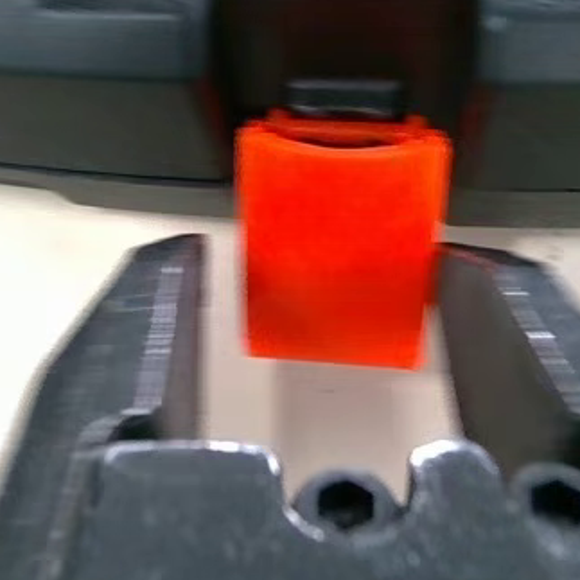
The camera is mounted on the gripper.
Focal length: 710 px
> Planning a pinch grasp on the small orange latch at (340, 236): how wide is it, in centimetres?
2.9 centimetres
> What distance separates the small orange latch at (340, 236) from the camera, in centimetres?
10.7 centimetres
